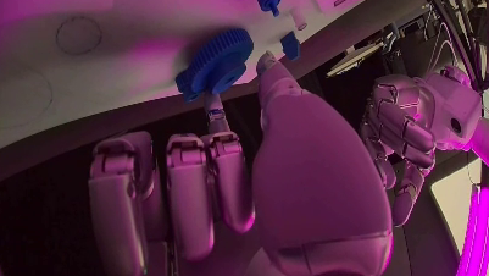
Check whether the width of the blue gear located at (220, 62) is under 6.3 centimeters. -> yes
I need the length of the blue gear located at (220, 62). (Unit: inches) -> Maybe 2.9 inches.
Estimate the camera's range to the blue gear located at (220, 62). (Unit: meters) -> Its depth is about 0.125 meters.
